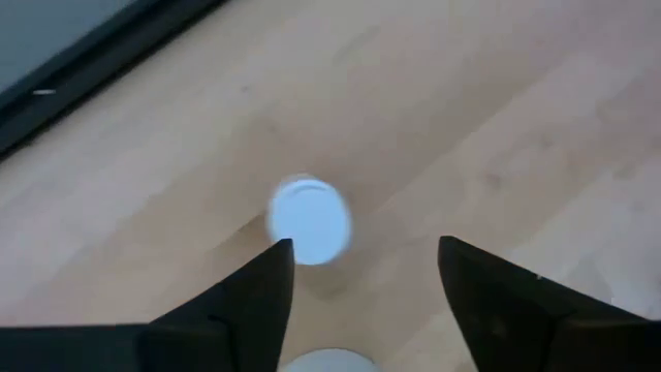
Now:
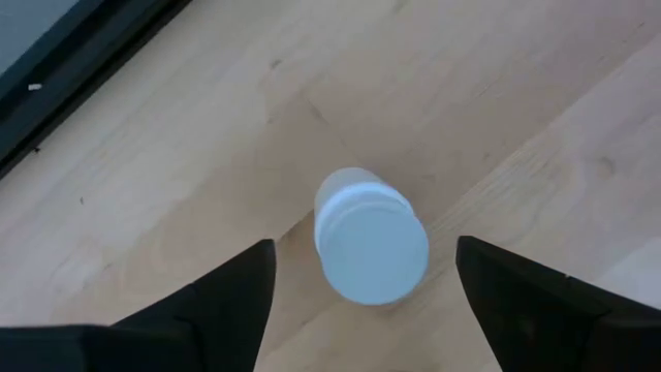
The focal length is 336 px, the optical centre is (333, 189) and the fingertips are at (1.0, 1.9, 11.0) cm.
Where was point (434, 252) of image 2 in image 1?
[361, 244]
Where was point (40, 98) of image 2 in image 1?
[46, 102]
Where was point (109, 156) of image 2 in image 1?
[99, 153]
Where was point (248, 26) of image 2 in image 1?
[225, 58]
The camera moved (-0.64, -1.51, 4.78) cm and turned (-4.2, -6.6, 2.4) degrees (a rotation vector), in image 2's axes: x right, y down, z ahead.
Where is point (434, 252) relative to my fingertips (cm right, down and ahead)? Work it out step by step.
In image 1: (361, 244)
Lens distortion: small
Without the rotation = (361, 244) rotated by (4.2, 6.6, -2.4) degrees = (402, 218)
Parallax in y = 218 - 252 = -34 px
Pixels from centre = 218 - 189 = 29 px
Depth = (focal length * move down - pixels from centre * move ahead) / parallax = (336 * (-1.51) - 29 * 4.78) / (-34) = (-507.36 - 138.62) / (-34) = -645.98 / (-34) = 19.0 cm
Right of the camera = (x - centre x) * depth / focal length = (434 - 333) * 19.0 / 336 = 5.7 cm
Down from the camera = (y - centre y) * depth / focal length = (252 - 189) * 19.0 / 336 = 3.6 cm
From the fingertips = (right, down, depth) - fingertips = (5.7, 3.6, 19.0) - (1.0, 1.9, 11.0) = (4.7, 1.7, 8.0) cm
Would the fingertips close on that exact spot? no
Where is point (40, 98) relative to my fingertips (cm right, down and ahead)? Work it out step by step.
In image 1: (46, 102)
Lens distortion: small
Without the rotation = (46, 102) rotated by (4.2, 6.6, -2.4) degrees = (99, 95)
Parallax in x = 99 - 40 = 59 px
Pixels from centre = 99 - 333 = -234 px
Depth = (focal length * move right - pixels from centre * move ahead) / parallax = (336 * (-0.64) - (-234) * 4.78) / 59 = (-215.04 - (-1118.52)) / 59 = 903.48 / 59 = 15.3 cm
Right of the camera: about -13.5 cm
Down from the camera: about -4.2 cm
From the fingertips = (right, down, depth) - fingertips = (-13.5, -4.2, 15.3) - (1.0, 1.9, 11.0) = (-14.5, -6.1, 4.3) cm
Would the fingertips close on that exact spot? no
